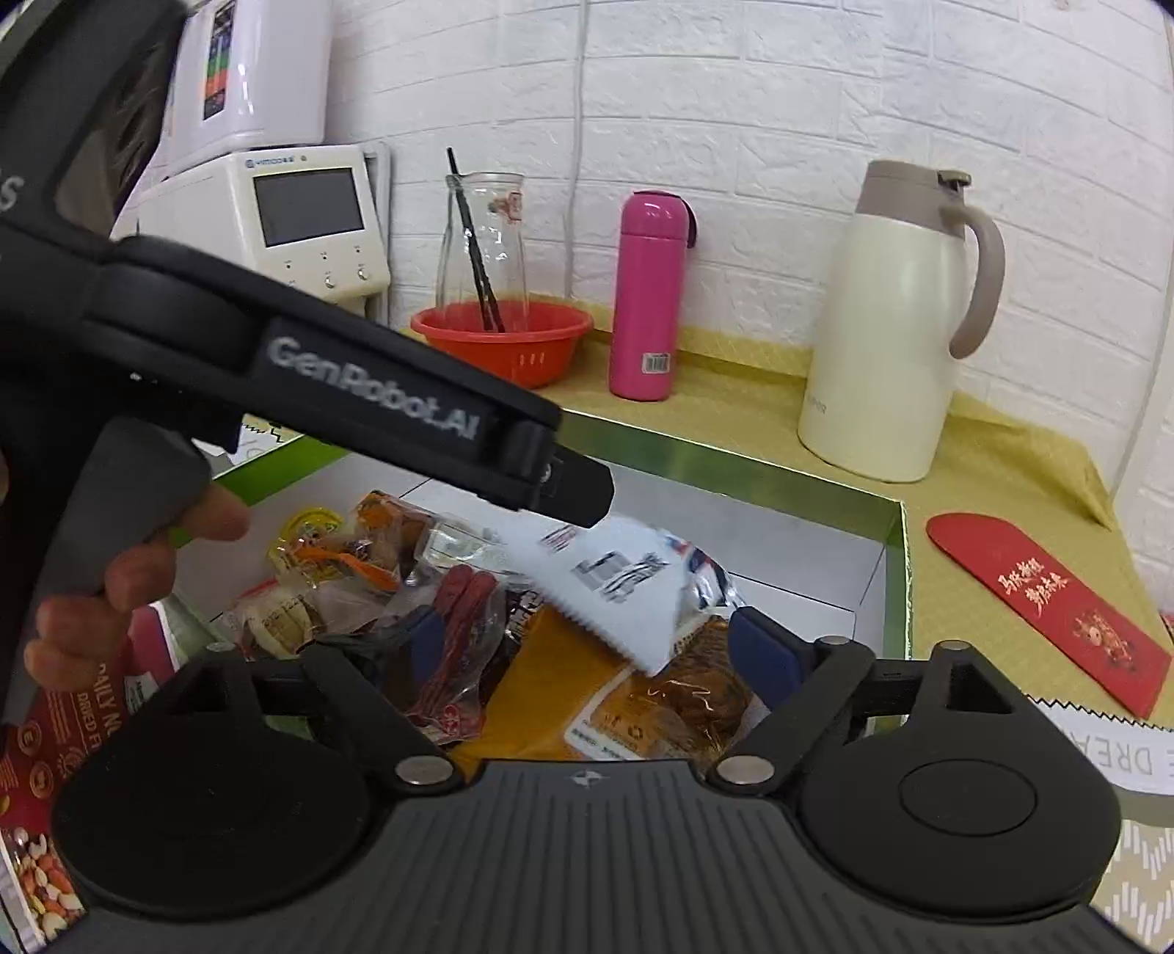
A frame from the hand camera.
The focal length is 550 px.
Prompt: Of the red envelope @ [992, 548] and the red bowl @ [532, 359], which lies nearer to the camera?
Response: The red envelope.

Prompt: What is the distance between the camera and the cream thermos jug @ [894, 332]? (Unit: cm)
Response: 36.0 centimetres.

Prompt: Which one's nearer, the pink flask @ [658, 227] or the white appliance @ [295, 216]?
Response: The pink flask.

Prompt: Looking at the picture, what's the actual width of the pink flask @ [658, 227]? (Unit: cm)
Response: 6.0 centimetres.

